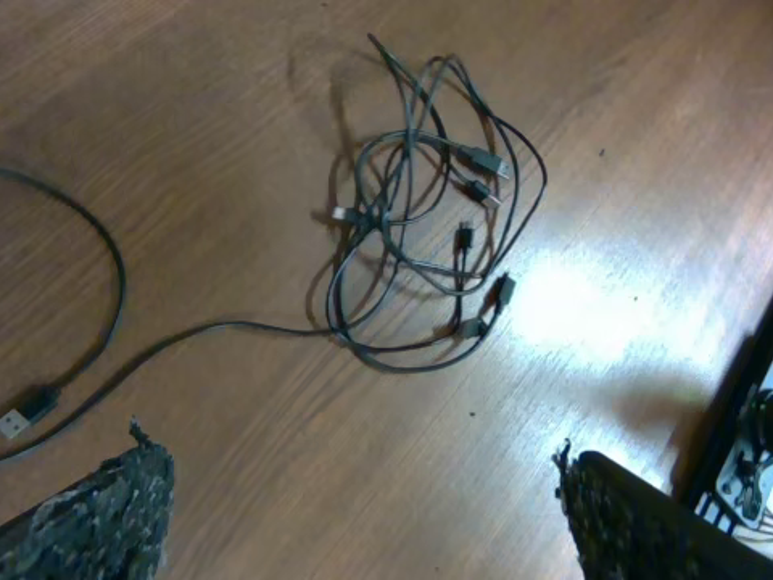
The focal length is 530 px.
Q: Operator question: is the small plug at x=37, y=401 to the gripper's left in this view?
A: Yes.
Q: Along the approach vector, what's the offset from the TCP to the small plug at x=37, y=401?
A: Around 17.1 cm.
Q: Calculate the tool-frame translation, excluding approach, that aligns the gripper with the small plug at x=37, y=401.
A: 20.0 cm left, 11.9 cm down.
